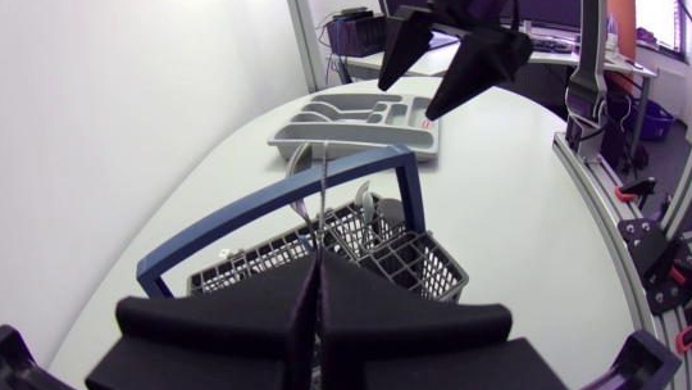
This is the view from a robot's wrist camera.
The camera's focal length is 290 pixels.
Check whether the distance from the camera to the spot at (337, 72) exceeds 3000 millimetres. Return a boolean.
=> false
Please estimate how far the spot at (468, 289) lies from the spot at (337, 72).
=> approximately 1444 millimetres
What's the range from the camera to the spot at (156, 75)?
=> approximately 569 millimetres
